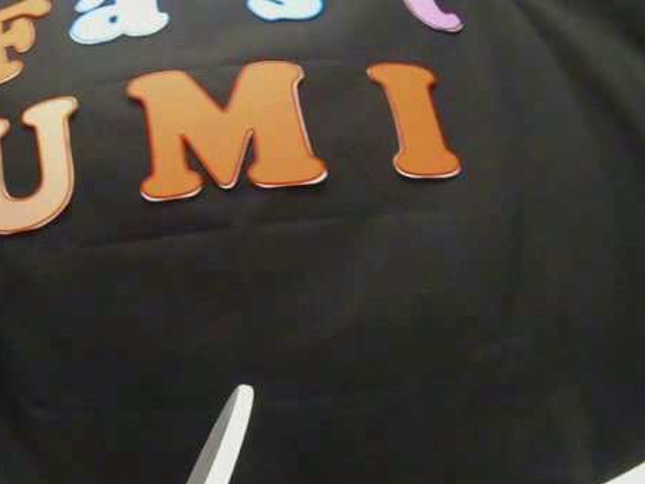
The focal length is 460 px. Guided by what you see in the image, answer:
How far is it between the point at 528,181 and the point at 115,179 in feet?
3.217

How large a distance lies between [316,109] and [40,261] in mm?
740

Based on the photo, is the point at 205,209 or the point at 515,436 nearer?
the point at 205,209

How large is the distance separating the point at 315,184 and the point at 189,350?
49.4cm

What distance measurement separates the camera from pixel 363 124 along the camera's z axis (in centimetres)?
102.3

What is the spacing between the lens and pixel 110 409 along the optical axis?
3.023 ft

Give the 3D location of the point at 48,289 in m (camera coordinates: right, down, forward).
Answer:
(-0.606, 0.111, 0.899)

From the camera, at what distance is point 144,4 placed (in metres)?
0.994

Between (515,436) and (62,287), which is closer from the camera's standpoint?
(62,287)

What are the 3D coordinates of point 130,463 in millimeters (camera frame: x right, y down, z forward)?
(-437, 616, 926)

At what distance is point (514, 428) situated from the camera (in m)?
1.057

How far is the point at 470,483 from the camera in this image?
3.427 ft

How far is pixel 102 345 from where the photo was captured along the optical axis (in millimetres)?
918

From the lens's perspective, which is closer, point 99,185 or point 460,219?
point 99,185

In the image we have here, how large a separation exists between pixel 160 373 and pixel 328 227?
1.708 ft

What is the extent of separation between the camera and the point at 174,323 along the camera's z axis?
939mm

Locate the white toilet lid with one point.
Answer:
(225, 439)

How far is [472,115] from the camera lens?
42.24 inches
